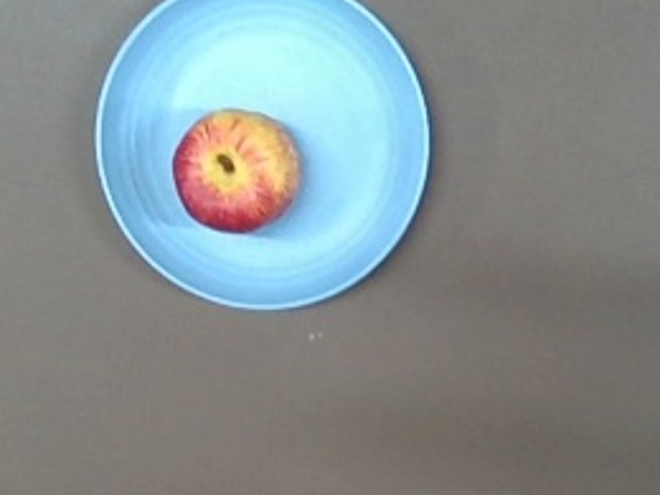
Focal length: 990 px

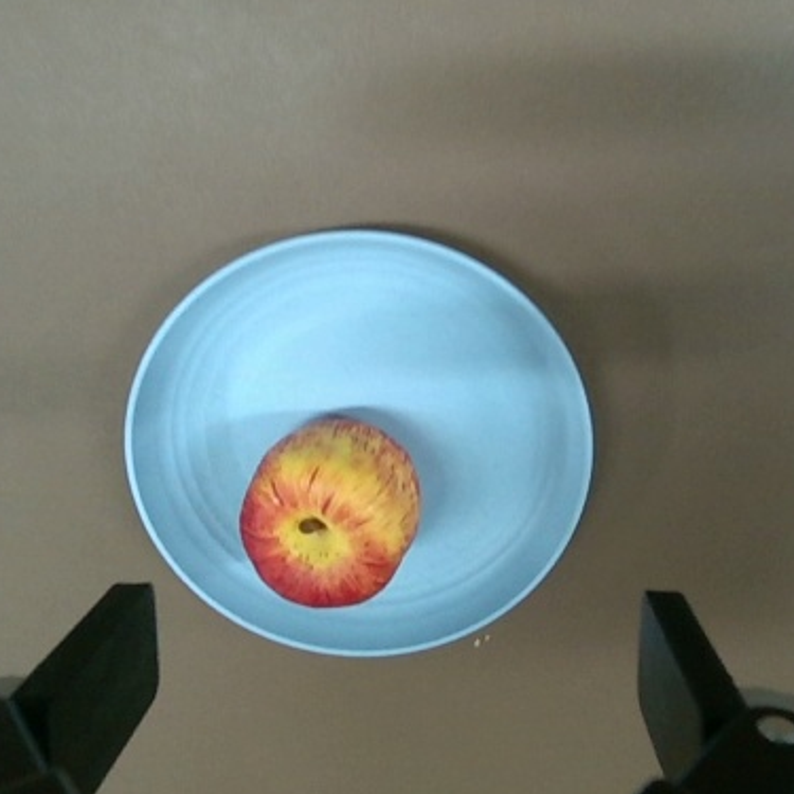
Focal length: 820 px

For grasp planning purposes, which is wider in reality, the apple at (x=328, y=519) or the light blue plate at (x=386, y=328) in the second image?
The light blue plate
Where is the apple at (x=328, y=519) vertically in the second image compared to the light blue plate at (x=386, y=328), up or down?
Down
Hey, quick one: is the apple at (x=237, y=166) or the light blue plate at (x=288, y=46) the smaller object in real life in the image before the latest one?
The apple
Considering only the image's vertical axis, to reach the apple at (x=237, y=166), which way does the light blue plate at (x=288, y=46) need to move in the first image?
Down
